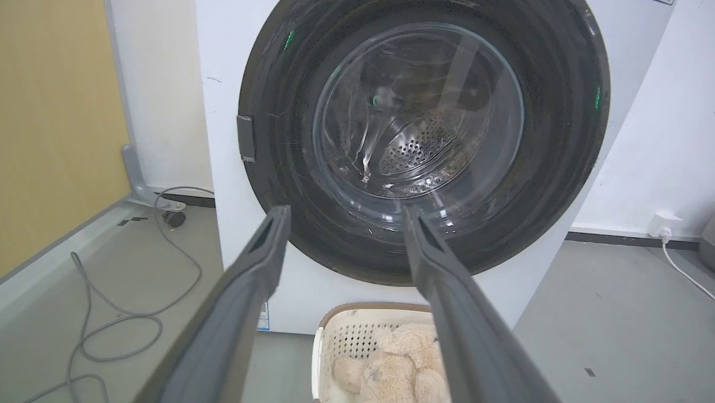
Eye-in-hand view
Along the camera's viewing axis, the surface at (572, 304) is 82.4cm out.
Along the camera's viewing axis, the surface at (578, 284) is 90.7cm out.
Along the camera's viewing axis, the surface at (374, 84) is 41.3cm out.
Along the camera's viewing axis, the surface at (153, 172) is 99.7cm out.
